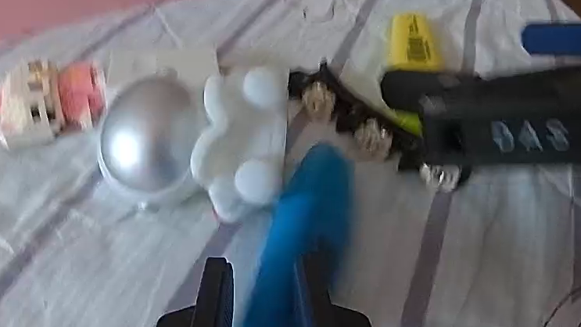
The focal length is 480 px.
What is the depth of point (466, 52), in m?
0.247
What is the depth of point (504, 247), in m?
0.154
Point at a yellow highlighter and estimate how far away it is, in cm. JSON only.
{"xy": [414, 51], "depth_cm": 22.8}
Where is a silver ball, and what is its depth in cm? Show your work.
Position in the image: (152, 122)
Endpoints: (132, 194), (165, 76)
Span in the image = sqrt((165 - 132)^2 + (194 - 76)^2) = 123 px
Physical span: about 3.9 cm
Depth = focal length * physical span / span in the image = 480 * 3.9 / 123 = 15.2 cm
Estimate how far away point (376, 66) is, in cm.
24.1
